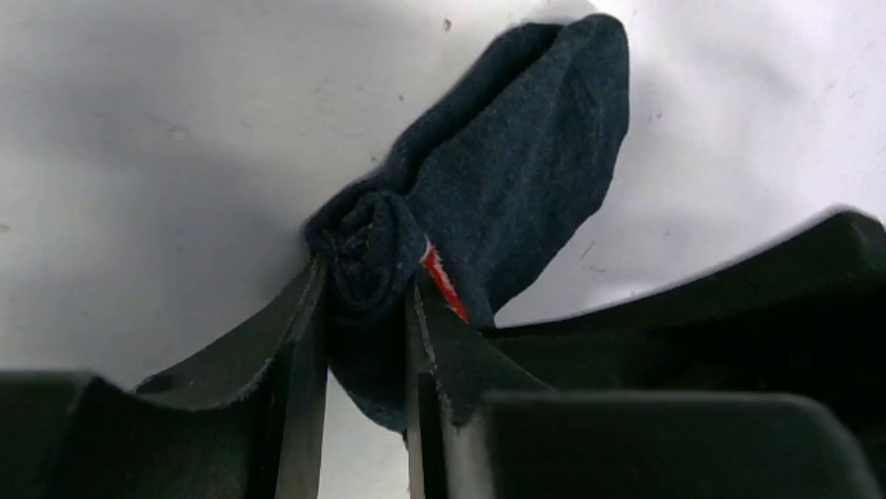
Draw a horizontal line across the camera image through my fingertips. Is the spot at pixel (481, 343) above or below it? below
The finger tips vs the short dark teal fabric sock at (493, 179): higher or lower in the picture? lower
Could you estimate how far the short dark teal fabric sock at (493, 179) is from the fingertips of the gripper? 5.0 cm
